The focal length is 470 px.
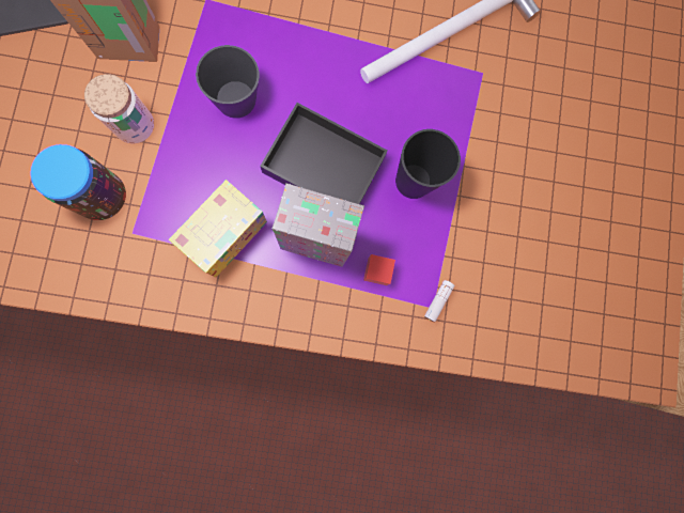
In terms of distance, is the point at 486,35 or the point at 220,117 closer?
the point at 220,117

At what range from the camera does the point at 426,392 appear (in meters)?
1.506

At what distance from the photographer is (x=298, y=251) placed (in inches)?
27.71

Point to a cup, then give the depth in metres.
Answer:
(426, 162), 0.745 metres

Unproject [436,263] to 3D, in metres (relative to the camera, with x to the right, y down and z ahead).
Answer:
(0.150, 0.011, 0.750)

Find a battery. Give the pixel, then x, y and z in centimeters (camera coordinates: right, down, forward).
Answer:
[439,300], at (15.0, 6.8, 72.4)

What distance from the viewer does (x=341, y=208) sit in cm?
57.8

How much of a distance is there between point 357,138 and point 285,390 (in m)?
0.974

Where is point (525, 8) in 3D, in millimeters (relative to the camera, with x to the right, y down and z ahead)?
(309, -418, 797)

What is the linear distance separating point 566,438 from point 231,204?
1386 mm

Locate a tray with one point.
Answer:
[323,156]

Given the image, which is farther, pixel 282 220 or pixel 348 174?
pixel 348 174

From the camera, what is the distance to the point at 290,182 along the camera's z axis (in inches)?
28.21

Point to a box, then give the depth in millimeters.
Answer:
[316,224], 574 millimeters

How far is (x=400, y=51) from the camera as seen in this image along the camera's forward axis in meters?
0.767

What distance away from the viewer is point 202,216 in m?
0.662

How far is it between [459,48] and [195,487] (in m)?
1.375

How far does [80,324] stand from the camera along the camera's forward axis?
1.462 meters

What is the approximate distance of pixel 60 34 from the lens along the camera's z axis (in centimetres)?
75.9

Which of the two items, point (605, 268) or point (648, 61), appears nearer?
point (605, 268)

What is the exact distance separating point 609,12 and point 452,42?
0.291 m
